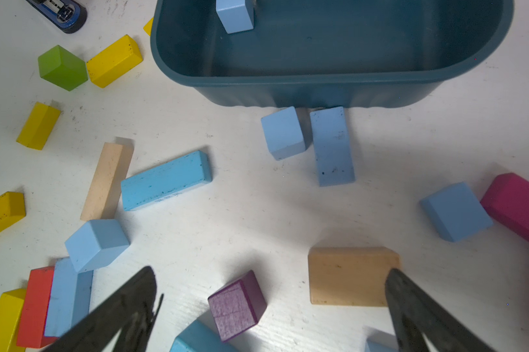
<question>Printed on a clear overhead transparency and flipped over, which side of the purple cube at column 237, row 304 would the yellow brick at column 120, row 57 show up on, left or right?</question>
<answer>right</answer>
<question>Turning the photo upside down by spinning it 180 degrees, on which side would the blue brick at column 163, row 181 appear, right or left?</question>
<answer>right</answer>
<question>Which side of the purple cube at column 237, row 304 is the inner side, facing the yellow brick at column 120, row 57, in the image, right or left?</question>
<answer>left</answer>
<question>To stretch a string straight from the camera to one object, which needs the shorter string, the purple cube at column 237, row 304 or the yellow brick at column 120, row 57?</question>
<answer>the purple cube</answer>
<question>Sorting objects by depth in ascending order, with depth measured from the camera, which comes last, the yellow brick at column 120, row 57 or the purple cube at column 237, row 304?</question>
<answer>the yellow brick</answer>
